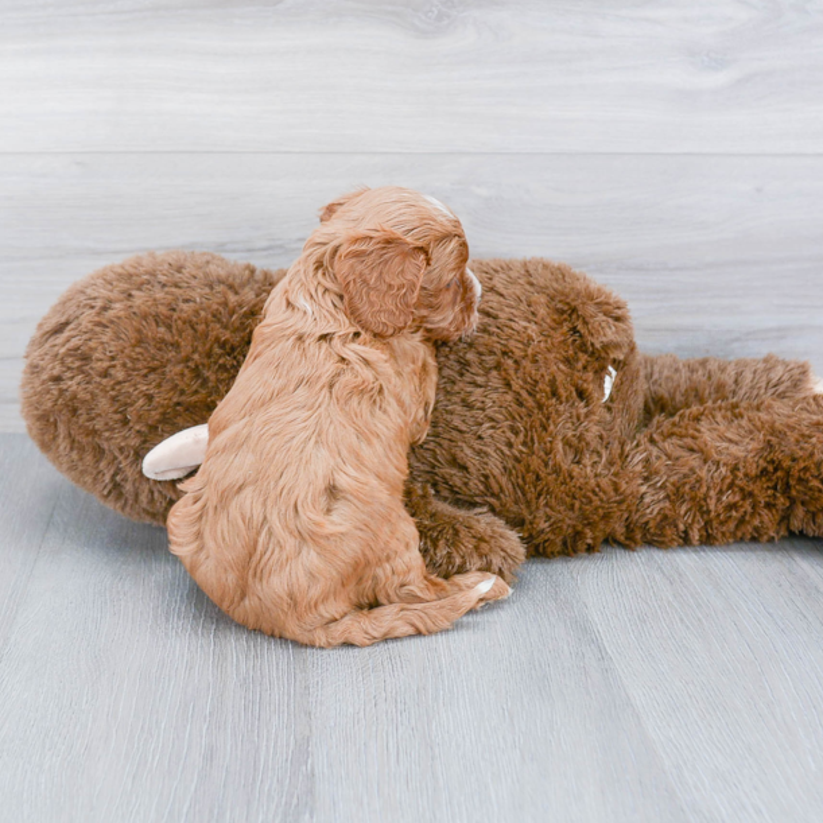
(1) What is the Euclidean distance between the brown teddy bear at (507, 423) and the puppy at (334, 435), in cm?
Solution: 14.5 cm
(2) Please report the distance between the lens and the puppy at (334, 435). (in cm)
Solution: 77.4 cm
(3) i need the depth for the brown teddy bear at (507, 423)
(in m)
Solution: 0.873 m
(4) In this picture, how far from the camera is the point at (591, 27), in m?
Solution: 0.985 m
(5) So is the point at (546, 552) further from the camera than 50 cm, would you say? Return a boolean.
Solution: true
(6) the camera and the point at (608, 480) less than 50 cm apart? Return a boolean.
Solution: false
